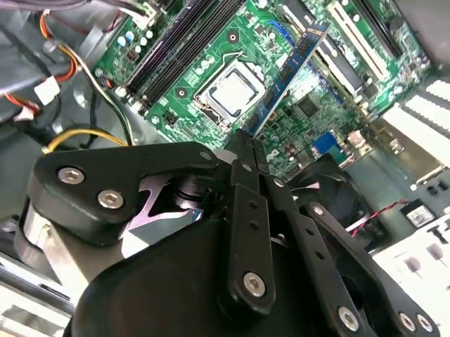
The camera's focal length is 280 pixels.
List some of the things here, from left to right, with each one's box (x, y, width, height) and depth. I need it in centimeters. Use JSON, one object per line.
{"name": "red wire", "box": [5, 93, 34, 21], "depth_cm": 22.4}
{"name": "red wire", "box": [39, 13, 38, 68], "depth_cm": 23.6}
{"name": "yellow wire", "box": [44, 129, 83, 24], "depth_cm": 25.6}
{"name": "red wire", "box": [49, 11, 72, 24], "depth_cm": 26.5}
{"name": "green motherboard", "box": [95, 0, 337, 179], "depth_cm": 26.2}

